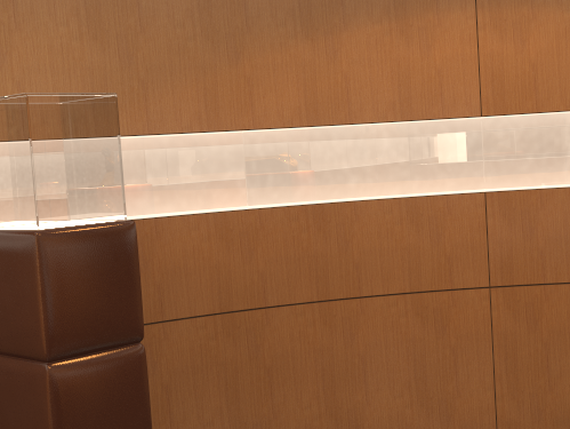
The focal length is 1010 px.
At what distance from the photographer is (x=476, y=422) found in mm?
5476

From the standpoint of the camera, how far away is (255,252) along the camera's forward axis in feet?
17.1

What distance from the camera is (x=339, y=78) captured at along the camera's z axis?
5.31m

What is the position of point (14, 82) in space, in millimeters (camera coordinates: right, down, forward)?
(-1205, -585, 4594)

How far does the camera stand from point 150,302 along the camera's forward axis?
499cm

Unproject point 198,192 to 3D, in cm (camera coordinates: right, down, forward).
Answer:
(-43, -11, 510)

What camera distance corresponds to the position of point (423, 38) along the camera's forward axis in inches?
211

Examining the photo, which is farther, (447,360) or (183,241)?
(447,360)

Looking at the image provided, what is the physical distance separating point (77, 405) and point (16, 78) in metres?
1.59

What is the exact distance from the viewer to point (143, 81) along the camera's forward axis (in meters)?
4.96

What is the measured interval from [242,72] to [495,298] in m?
1.81

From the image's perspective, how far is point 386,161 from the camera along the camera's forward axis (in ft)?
17.6

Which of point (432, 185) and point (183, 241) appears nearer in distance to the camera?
point (183, 241)

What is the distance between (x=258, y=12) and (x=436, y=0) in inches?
37.5

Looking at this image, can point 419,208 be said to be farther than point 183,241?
Yes

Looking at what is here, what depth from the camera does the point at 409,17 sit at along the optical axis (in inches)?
210

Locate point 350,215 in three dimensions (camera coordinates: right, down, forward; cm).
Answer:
(35, 1, 535)

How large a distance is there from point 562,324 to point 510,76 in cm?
136

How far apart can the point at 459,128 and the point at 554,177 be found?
571 millimetres

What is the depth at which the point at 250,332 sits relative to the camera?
5232 mm

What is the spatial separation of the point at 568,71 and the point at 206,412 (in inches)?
102
